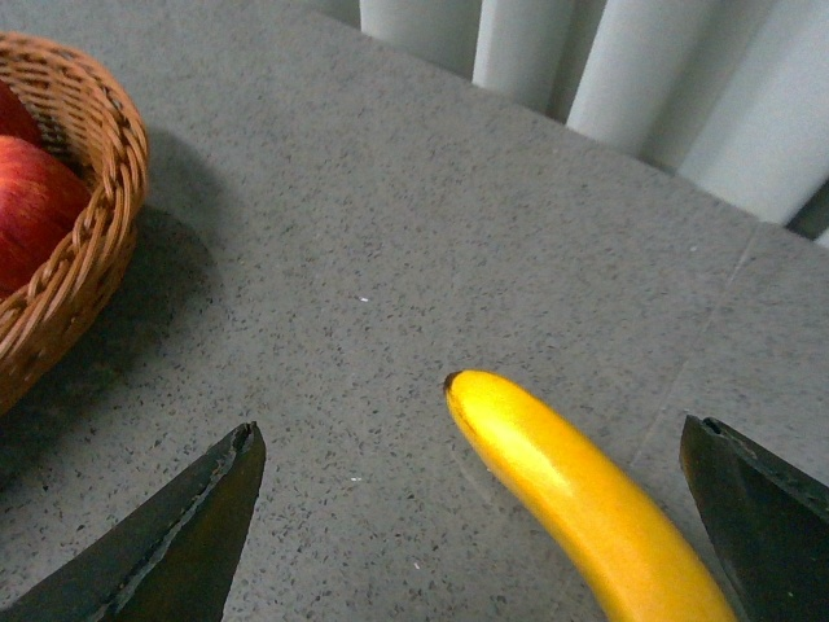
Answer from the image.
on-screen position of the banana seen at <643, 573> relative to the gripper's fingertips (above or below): below
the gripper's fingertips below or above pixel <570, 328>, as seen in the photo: below
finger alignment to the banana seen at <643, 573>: right: 0.067 metres; down: 0.088 metres
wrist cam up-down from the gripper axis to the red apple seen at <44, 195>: up: 0.004 metres
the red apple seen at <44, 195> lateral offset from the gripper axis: left: 0.172 metres
